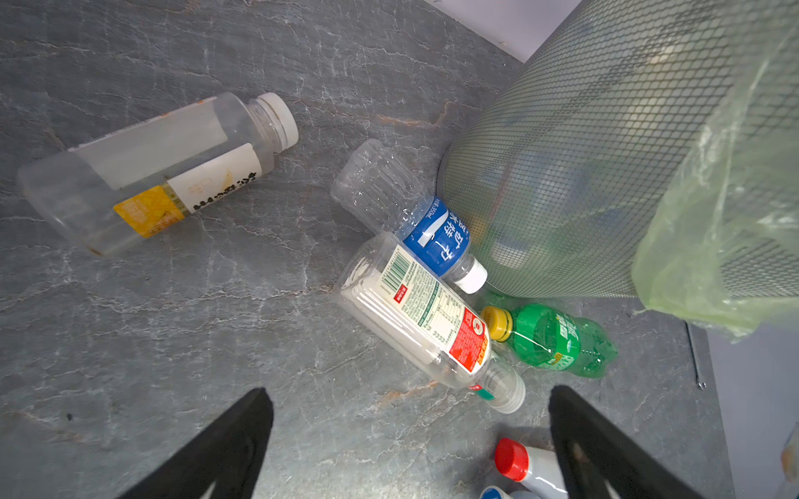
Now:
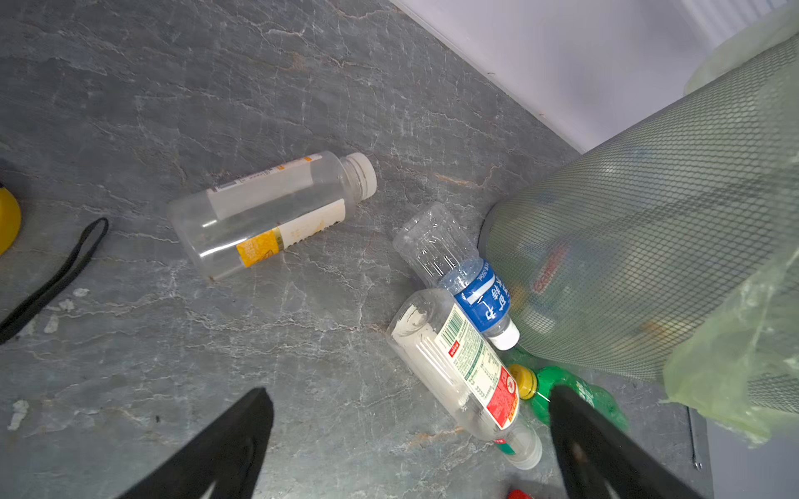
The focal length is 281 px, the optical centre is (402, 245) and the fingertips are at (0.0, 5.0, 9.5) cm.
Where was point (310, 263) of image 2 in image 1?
[237, 227]
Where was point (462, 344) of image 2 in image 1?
[411, 288]
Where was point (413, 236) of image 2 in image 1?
[347, 180]
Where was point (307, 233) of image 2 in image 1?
[213, 189]
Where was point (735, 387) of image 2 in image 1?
[706, 272]
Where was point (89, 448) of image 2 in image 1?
out of view
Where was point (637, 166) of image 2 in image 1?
[586, 41]
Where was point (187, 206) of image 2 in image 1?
[42, 171]
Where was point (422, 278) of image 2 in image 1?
[370, 228]
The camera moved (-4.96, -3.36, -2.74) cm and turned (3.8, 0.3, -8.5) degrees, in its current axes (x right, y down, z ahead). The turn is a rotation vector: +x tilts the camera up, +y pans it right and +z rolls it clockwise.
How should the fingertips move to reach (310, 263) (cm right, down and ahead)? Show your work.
Match in image 1: (237, 227)
Lens distortion: small
Without the rotation = (237, 227) rotated by (-3.8, -0.3, 8.5) degrees = (239, 221)
Shift in x = 239 - 310 = -71 px
Pixels from centre = 239 - 402 = -163 px
Depth = (focal length * move right - pixels from centre * move ahead) / shift = (281 * (-4.96) - (-163) * (-2.74)) / (-71) = (-1393.76 - 446.62) / (-71) = -1840.38 / (-71) = 25.9 cm
Right of the camera: about -8.5 cm
Down from the camera: about 1.5 cm
Offset = (right, down, depth) - fingertips = (-8.5, 1.5, 25.9) - (0.0, 5.0, 9.5) = (-8.5, -3.5, 16.4) cm
Would the fingertips close on that exact spot? no
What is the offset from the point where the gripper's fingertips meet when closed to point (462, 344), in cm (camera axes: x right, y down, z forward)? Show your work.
Match in image 1: (411, 288)
Lens distortion: small
Without the rotation = (411, 288) rotated by (-3.8, -0.3, 8.5) degrees = (402, 308)
Shift in x = 402 - 462 = -60 px
Pixels from centre = 402 - 402 = 0 px
Depth = (focal length * move right - pixels from centre * move ahead) / shift = (281 * (-4.96) - 0 * (-2.74)) / (-60) = (-1393.76 - 0) / (-60) = -1393.76 / (-60) = 23.2 cm
Right of the camera: about 4.9 cm
Down from the camera: about 7.7 cm
Offset = (right, down, depth) - fingertips = (4.9, 7.7, 23.2) - (0.0, 5.0, 9.5) = (4.9, 2.7, 13.7) cm
Would the fingertips close on that exact spot? no
